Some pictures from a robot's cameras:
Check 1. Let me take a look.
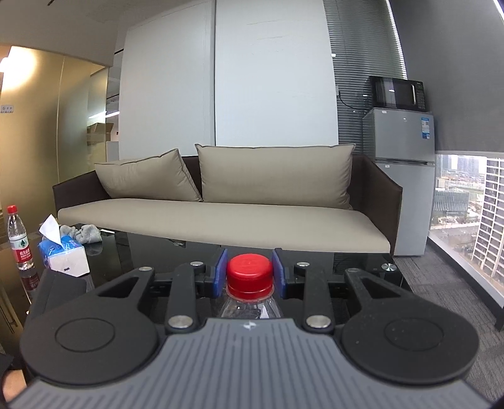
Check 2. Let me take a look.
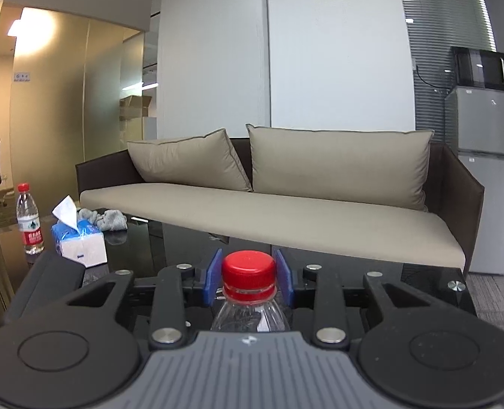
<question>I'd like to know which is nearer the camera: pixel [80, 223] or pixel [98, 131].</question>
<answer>Pixel [80, 223]</answer>
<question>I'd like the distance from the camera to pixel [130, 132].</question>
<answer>Around 381 cm</answer>
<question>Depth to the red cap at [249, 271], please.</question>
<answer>Around 13 cm</answer>
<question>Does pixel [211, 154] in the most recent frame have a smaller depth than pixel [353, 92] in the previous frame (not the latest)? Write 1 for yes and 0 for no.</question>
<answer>1</answer>
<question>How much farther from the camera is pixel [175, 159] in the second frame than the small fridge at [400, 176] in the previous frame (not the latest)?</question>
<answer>32 cm</answer>
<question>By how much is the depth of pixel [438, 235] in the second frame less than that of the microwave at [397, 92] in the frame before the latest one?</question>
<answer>50 cm</answer>
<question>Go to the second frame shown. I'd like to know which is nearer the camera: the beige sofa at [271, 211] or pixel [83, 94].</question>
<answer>The beige sofa at [271, 211]</answer>
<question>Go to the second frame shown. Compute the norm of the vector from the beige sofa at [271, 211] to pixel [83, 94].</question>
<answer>Around 327 cm</answer>
